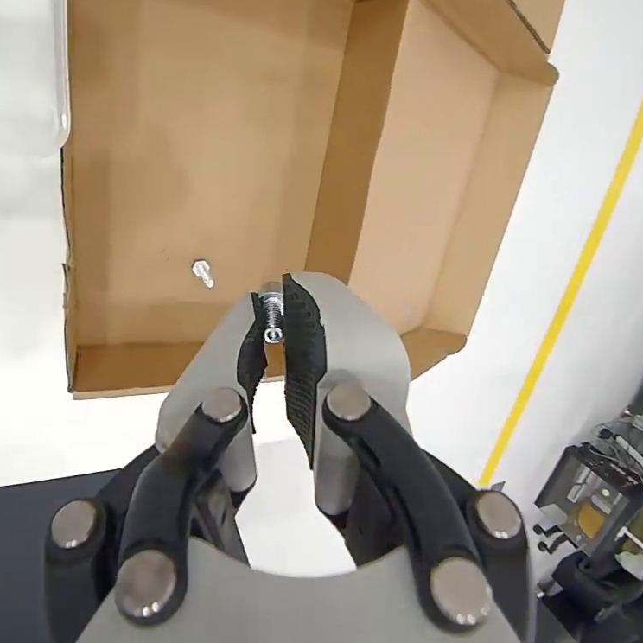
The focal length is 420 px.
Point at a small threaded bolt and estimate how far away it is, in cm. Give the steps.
Pixel: (273, 300)
Opposite edges: (271, 291), (275, 343)
Span in pixels = √((275 - 271)² + (343 - 291)²) = 52 px
Real span ≈ 1.6 cm
Distance from the camera = focal length × real span / span in pixels = 420 × 1.6 / 52 = 12.9 cm
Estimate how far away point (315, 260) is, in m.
0.397
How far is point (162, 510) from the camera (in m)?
0.067
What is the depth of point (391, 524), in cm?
7.2
